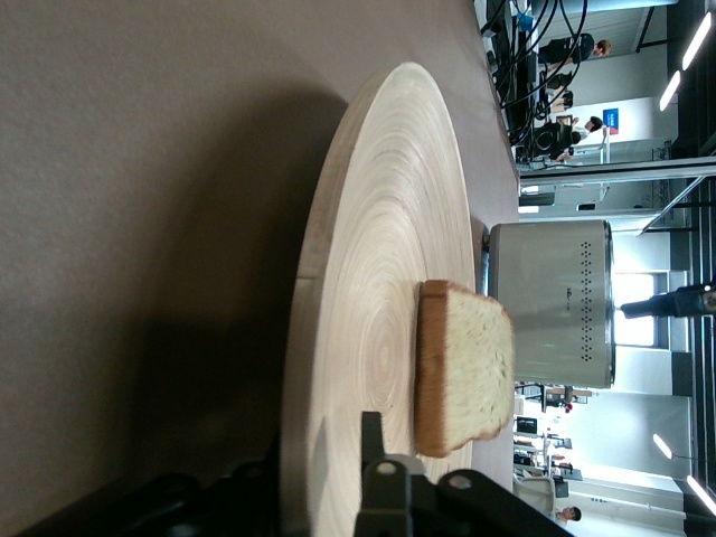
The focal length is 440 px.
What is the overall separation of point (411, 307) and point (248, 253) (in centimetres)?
15.5

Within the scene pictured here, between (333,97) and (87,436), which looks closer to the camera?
(87,436)

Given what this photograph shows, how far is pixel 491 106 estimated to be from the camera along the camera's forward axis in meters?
0.786

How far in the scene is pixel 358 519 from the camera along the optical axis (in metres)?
0.090

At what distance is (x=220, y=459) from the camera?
0.147 metres

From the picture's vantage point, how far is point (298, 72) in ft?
0.625

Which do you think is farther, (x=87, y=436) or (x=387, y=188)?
(x=387, y=188)

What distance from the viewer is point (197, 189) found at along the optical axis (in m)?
0.136

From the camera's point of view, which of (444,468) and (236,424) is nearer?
(236,424)

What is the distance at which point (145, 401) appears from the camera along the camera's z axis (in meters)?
0.120

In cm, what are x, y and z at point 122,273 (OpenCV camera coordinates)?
(-6.2, 0.0, 11.2)

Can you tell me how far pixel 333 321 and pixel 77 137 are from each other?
4.31 inches

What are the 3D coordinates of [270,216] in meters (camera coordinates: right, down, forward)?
(-0.036, -0.022, 0.171)

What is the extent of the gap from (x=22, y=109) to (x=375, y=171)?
0.483 feet

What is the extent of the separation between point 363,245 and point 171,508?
0.137 meters

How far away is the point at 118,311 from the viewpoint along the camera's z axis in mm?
111

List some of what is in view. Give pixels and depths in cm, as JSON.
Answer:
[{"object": "plate", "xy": [368, 245], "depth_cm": 21.8}, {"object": "bread", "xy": [465, 380], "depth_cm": 31.3}, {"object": "toaster", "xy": [553, 301], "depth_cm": 61.5}]

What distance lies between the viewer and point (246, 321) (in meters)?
0.159
